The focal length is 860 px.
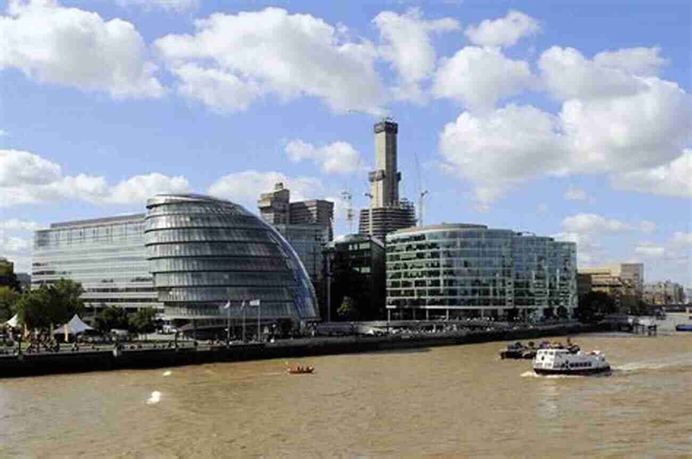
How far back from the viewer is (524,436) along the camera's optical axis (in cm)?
4125

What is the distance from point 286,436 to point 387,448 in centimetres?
574

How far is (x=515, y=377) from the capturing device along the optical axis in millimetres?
71062

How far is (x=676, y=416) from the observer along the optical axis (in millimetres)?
47656

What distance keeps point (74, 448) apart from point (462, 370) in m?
44.6

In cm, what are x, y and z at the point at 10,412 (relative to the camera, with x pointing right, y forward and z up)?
(-1914, 4919, -1044)

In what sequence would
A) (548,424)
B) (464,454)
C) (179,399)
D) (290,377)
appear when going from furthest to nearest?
(290,377), (179,399), (548,424), (464,454)

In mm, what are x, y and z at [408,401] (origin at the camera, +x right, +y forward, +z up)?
(3953, 54500, -10867)

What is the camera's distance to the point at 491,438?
40.8 metres

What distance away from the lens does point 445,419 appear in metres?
46.6

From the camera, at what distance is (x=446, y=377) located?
70438 mm

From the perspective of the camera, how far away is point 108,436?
4188 centimetres

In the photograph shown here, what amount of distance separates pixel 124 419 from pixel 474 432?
62.0ft

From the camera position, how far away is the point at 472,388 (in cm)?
6184

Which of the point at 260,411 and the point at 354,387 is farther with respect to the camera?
the point at 354,387

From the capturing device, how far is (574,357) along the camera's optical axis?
243 feet

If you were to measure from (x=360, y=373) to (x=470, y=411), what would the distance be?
25025 mm

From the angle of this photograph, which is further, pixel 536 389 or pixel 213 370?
pixel 213 370

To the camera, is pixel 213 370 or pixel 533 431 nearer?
pixel 533 431

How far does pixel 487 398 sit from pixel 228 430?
19.4 metres

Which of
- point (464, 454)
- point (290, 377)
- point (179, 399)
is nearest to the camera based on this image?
point (464, 454)

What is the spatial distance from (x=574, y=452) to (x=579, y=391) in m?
25.2

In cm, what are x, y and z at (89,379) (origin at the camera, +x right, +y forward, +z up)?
(-1997, 6706, -1167)
